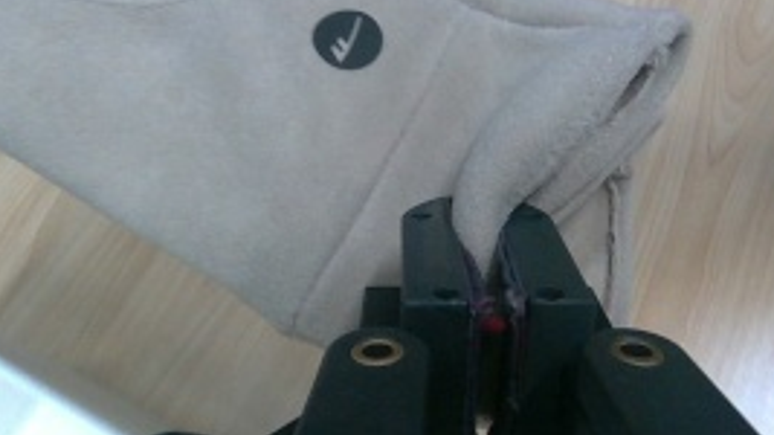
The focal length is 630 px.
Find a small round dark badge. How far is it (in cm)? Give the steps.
Location: (346, 33)
Endpoints: (314, 39), (381, 39)
Size in the image = 381 − 314 = 67 px
Physical size ≈ 1.7 cm
Distance = focal length × physical size ÷ size in the image = 630 × 1.7 ÷ 67 = 16.0 cm
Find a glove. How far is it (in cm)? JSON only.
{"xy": [256, 71], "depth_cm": 16.1}
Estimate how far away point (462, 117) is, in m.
0.15
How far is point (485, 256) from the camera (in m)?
0.10
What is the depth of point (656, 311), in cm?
30.3
